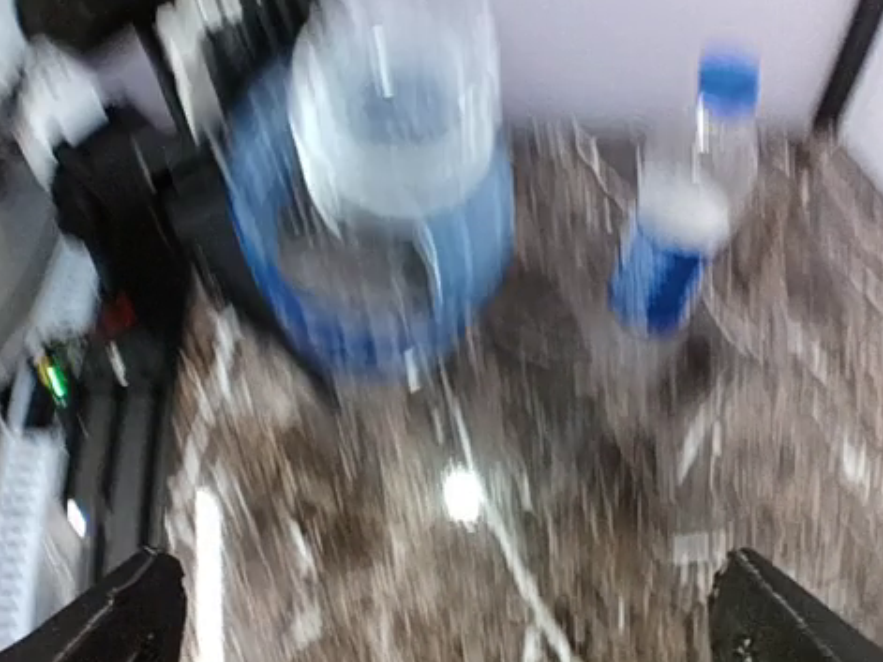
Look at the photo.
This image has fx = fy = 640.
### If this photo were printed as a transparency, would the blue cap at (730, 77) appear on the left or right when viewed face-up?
right

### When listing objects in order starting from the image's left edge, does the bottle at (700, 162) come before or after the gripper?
after

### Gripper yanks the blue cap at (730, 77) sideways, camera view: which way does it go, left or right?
left

